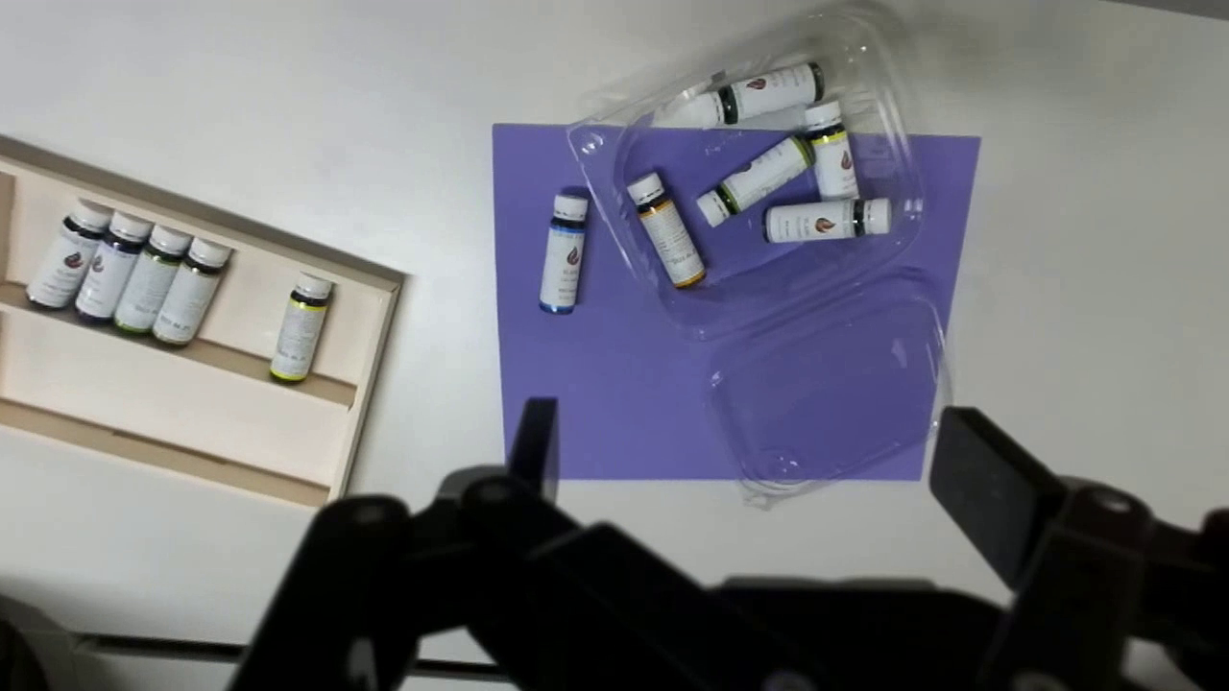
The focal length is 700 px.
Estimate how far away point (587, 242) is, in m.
0.482
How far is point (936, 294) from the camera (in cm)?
50.9
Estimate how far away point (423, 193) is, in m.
0.471
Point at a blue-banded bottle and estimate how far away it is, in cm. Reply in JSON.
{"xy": [562, 253], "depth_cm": 46.4}
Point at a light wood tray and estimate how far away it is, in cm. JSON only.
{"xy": [192, 413], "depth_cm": 50.9}
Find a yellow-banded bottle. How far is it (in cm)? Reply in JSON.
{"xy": [299, 330], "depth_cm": 47.1}
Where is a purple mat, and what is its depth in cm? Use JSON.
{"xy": [615, 413], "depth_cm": 52.6}
